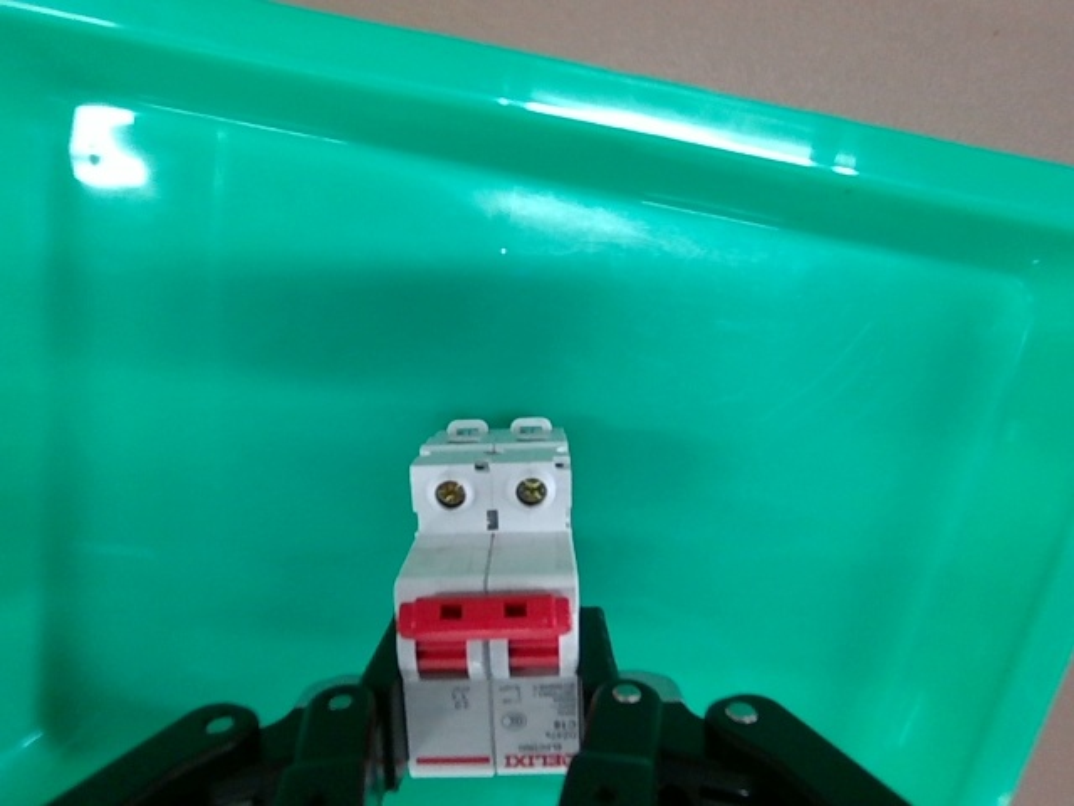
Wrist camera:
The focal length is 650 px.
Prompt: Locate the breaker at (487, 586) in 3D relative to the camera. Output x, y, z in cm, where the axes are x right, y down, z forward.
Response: (-1.0, 3.5, 12.7)

